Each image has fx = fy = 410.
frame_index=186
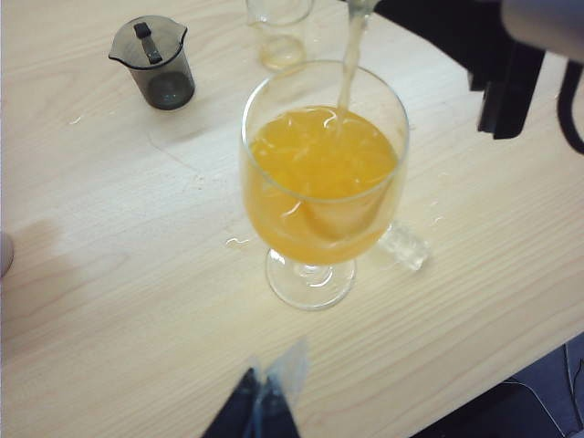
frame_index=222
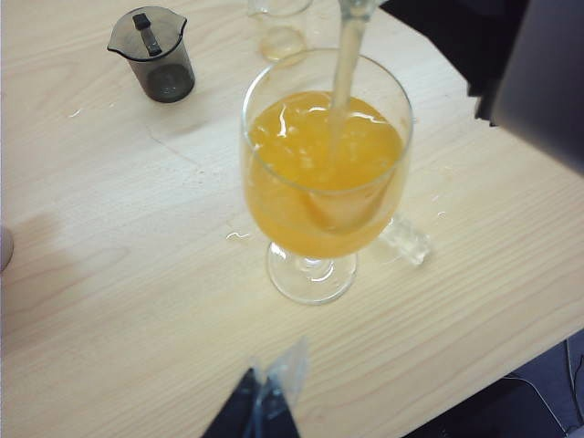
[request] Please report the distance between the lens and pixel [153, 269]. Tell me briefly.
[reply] Approximately 33.7 cm.
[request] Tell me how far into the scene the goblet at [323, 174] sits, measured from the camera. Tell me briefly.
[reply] The depth is 17.8 cm.
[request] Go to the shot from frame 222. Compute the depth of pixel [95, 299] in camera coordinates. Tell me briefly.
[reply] I'd estimate 32.8 cm.
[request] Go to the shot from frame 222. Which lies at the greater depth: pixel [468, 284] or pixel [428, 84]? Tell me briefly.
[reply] I'd go with pixel [428, 84].
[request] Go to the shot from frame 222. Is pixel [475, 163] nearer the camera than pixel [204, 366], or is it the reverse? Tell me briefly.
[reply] Pixel [204, 366] is nearer the lens.
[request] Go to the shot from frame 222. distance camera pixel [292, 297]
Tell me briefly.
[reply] 32.8 cm.
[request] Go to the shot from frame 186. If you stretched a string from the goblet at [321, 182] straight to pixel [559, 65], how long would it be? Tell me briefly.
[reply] They're about 37.7 cm apart.
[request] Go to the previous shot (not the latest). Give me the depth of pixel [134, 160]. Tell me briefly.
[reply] 37.8 cm.
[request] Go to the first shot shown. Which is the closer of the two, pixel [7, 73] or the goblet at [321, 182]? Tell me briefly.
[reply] The goblet at [321, 182] sits closer.
